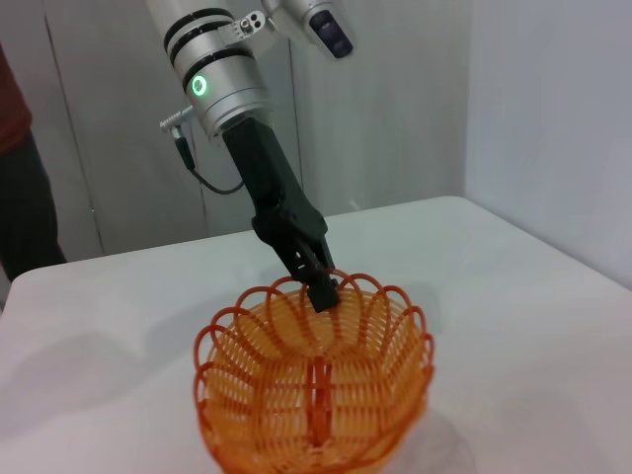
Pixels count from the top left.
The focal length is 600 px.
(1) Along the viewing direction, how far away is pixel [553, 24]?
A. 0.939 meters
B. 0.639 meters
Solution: B
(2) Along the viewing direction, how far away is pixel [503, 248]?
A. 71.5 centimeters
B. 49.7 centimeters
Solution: A
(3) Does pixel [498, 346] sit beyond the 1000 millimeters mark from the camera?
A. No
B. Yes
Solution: A
